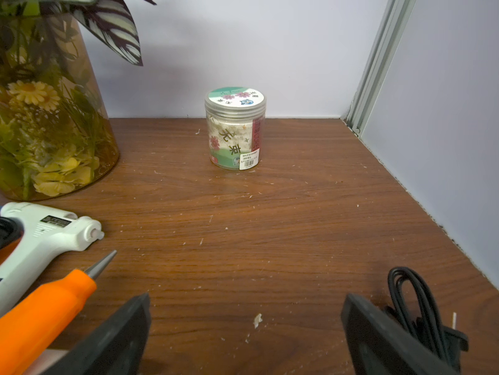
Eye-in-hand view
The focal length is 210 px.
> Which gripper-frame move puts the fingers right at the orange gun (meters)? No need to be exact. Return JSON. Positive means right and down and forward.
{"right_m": -0.13, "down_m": 0.03, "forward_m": 0.01}
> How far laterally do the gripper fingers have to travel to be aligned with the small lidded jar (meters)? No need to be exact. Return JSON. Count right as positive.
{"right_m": -0.01}
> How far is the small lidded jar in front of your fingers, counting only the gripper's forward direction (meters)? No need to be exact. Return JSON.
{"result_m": 0.22}
